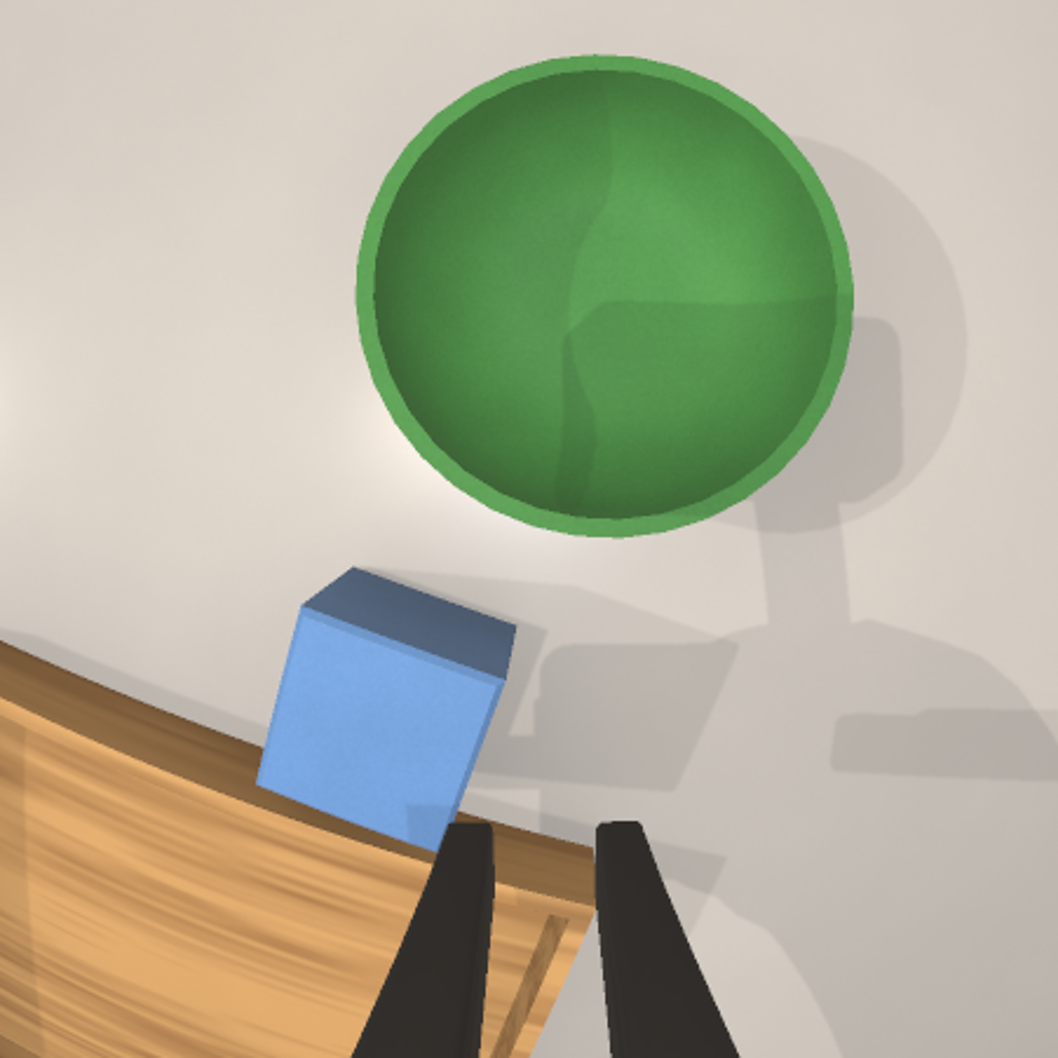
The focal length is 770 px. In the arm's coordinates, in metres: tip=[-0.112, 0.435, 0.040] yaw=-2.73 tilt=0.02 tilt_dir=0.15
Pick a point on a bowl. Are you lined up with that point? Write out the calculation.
Bowl: pixel (604, 296)
Where the gripper would land: (549, 714)
Gap right in the picture ≈ 0.011 m
Gap up in the picture ≈ 0.083 m
Picture right, in the arm's axes = (cos(yaw), sin(yaw)) = (cos(-2.73), sin(-2.73)) = (-0.916, -0.400)
Picture up, in the arm's axes = (-sin(yaw), cos(yaw)) = (0.400, -0.916)
Move = gap right × picture right + gap up × picture up = 0.011 × (-0.916, -0.400) + 0.083 × (0.400, -0.916) = (0.023, -0.080) m
Goal = tip + move = (-0.112, 0.435) + (0.023, -0.080) = (-0.089, 0.355) m
Length of the move = √(0.023² + (-0.080)²) = 0.083 m
Lined up (within 0.02 m)? 0.083 ≥ 0.02, so no
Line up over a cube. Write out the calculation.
Cube: pixel (385, 704)
Where the gripper would land: (549, 714)
Gap right in the picture ≈ -0.025 m
Gap up in the picture ≈ 0.015 m
Picture right, in the arm's axes = (cos(yaw), sin(yaw)) = (cos(-2.73), sin(-2.73)) = (-0.916, -0.400)
Picture up, in the arm's axes = (-sin(yaw), cos(yaw)) = (0.400, -0.916)
Move = gap right × picture right + gap up × picture up = -0.025 × (-0.916, -0.400) + 0.015 × (0.400, -0.916) = (0.029, -0.004) m
Goal = tip + move = (-0.112, 0.435) + (0.029, -0.004) = (-0.083, 0.431) m
Length of the move = √(0.029² + (-0.004)²) = 0.029 m
Lined up before the move (within 0.02 m)? 0.029 ≥ 0.02, so no
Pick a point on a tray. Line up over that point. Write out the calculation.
Tray: pixel (172, 904)
Where the gripper would land: (549, 714)
Gap right in the picture ≈ -0.095 m
Gap up in the picture ≈ -0.056 m
Picture right, in the arm's axes = (cos(yaw), sin(yaw)) = (cos(-2.73), sin(-2.73)) = (-0.916, -0.400)
Picture up, in the arm's axes = (-sin(yaw), cos(yaw)) = (0.400, -0.916)
Move = gap right × picture right + gap up × picture up = -0.095 × (-0.916, -0.400) + (-0.056) × (0.400, -0.916) = (0.065, 0.089) m
Goal = tip + move = (-0.112, 0.435) + (0.065, 0.089) = (-0.047, 0.524) m
Length of the move = √(0.065² + 0.089²) = 0.110 m
Lined up before the move (within 0.02 m)? 0.110 ≥ 0.02, so no
